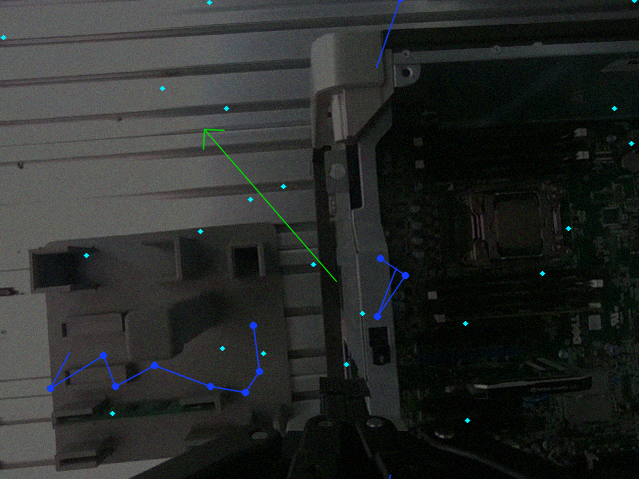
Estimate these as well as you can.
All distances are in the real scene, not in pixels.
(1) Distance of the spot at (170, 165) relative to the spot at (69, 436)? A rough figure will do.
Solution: 27cm.
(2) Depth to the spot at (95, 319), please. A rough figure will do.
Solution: 35cm.
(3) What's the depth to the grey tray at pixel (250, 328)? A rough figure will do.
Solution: 37cm.
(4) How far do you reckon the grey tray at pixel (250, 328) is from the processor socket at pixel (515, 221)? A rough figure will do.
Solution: 26cm.
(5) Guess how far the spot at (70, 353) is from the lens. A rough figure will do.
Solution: 36cm.
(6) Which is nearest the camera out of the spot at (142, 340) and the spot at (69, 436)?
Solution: The spot at (142, 340).
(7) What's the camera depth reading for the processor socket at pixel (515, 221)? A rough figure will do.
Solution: 35cm.
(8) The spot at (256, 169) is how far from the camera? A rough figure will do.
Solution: 38cm.
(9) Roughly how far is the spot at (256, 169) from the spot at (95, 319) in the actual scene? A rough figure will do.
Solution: 20cm.
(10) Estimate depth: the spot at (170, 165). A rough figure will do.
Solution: 38cm.
